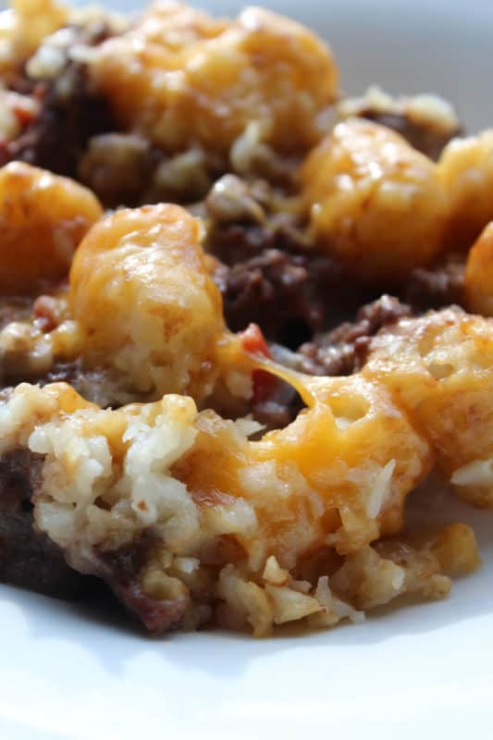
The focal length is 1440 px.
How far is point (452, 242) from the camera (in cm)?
22.2
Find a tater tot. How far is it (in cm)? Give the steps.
Location: (315, 471)
Edge pixels: (191, 491), (428, 450)
Size in pixels = sqrt((428 - 191)**2 + (491 - 450)**2) = 241 px
Actual size ~ 3.0 cm
Distance from the camera = focal length * actual size / size in pixels = 1440 * 3.0 / 241 = 17.9 cm
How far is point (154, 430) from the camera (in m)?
0.175
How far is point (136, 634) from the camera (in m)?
0.174
